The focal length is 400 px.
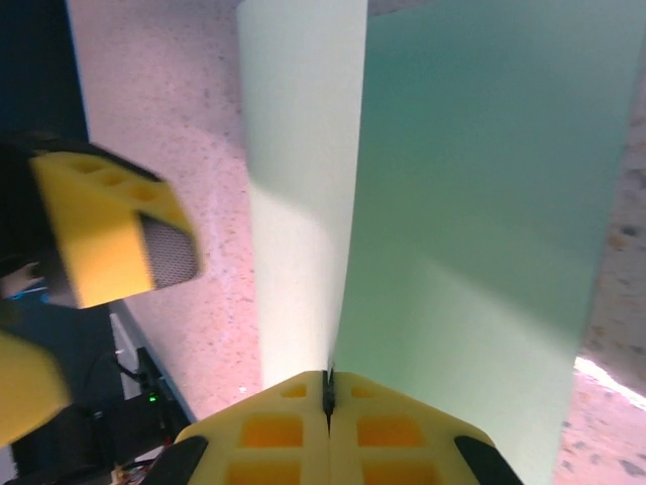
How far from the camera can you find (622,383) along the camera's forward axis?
0.286 feet

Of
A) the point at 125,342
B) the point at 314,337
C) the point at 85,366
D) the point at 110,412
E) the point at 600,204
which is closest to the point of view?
the point at 600,204

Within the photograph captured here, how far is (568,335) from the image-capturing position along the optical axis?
94mm

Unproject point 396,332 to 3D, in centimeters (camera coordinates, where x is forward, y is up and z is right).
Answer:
(14.1, -3.1, 2.5)

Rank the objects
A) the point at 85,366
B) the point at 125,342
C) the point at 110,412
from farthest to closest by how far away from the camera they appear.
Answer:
the point at 85,366, the point at 125,342, the point at 110,412

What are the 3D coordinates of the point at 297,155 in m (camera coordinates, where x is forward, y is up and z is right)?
(0.166, 0.038, -0.011)

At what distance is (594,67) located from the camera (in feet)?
0.262

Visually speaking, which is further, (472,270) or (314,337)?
(314,337)

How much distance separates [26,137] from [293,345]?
14.0 cm

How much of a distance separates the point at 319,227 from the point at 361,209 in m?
0.027

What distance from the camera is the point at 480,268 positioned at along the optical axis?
109 mm

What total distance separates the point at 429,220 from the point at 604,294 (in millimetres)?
48

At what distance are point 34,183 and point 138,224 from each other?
3.9 cm

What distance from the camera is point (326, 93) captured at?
0.472 ft

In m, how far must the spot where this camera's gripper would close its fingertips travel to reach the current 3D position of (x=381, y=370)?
0.063

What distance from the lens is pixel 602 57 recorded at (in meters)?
0.078

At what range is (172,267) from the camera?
0.423ft

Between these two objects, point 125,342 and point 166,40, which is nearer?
point 166,40

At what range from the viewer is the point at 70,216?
0.131 m

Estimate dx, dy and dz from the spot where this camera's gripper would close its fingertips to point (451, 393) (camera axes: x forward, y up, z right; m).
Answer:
(0.033, -0.012, 0.039)

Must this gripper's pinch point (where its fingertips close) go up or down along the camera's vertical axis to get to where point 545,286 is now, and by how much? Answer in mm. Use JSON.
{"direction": "up", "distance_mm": 25}

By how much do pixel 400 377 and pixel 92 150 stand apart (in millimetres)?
140

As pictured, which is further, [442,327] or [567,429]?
[442,327]

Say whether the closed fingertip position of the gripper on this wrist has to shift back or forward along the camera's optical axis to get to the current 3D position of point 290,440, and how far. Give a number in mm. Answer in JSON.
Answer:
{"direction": "back", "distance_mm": 22}

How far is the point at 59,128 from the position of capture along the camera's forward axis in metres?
0.571

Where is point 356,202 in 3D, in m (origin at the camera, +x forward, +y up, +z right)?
(0.143, 0.016, 0.012)

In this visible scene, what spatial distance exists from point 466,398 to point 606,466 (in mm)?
37
